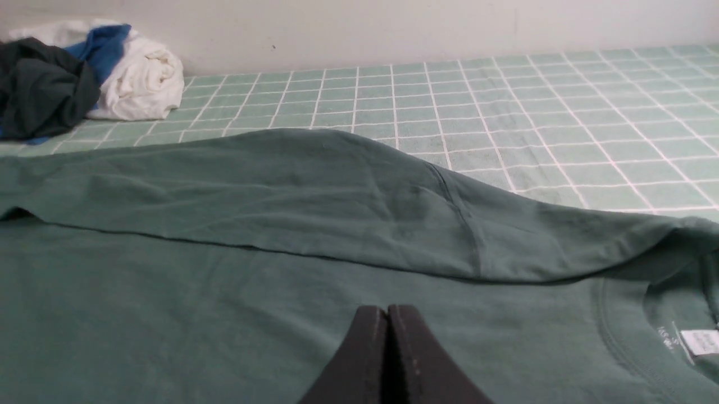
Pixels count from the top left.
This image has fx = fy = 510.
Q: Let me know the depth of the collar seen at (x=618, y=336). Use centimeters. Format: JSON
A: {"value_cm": 29.6}
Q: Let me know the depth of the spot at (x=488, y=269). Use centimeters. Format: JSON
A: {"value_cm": 35.0}
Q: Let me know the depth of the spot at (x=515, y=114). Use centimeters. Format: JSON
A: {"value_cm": 56.9}
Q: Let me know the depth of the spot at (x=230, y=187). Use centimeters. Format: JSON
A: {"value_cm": 46.6}
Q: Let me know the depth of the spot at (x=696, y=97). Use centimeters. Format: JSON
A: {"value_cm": 57.1}
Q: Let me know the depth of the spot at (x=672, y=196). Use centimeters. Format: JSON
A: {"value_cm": 41.3}
